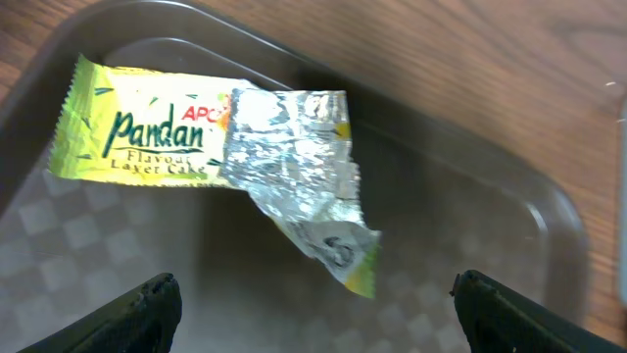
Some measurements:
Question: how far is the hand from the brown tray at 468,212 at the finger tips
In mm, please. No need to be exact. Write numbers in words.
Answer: one hundred thirty millimetres

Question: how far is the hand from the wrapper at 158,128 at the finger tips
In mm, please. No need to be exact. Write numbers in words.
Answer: one hundred three millimetres

